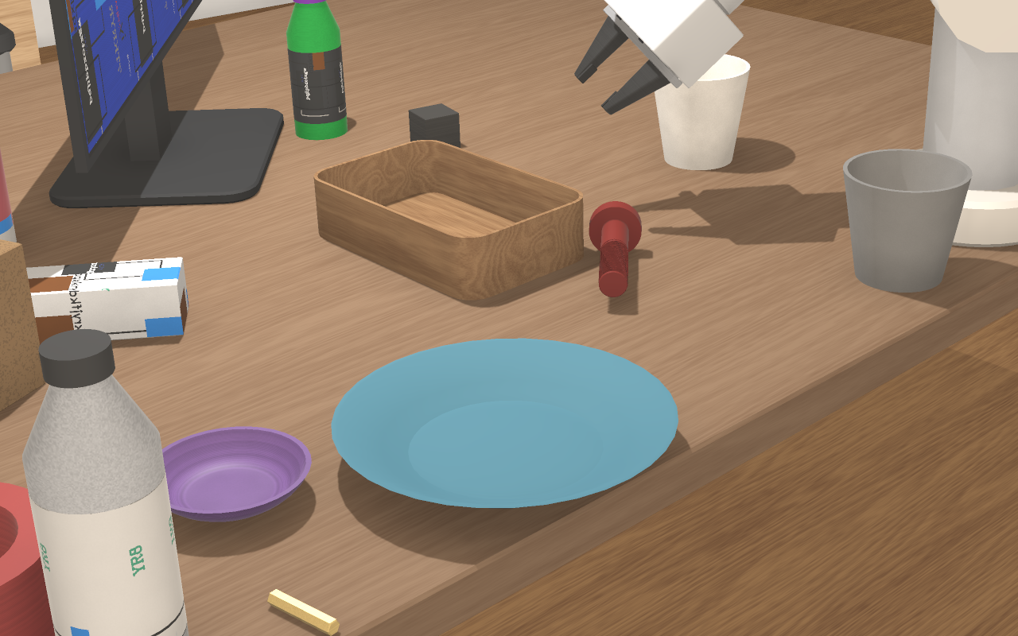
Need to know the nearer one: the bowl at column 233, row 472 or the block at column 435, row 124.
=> Out of the bowl at column 233, row 472 and the block at column 435, row 124, closest to the camera is the bowl.
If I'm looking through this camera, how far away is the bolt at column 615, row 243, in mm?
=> The depth of the bolt at column 615, row 243 is 1096 millimeters.
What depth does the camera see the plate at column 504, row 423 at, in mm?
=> The range from the camera to the plate at column 504, row 423 is 921 millimeters.
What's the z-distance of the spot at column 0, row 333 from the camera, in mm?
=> The photo places the spot at column 0, row 333 at a depth of 949 millimeters.
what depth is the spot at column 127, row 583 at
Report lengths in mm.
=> The distance from the camera to the spot at column 127, row 583 is 690 millimeters.
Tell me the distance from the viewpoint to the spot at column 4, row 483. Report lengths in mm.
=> The depth at the spot at column 4, row 483 is 791 millimeters.
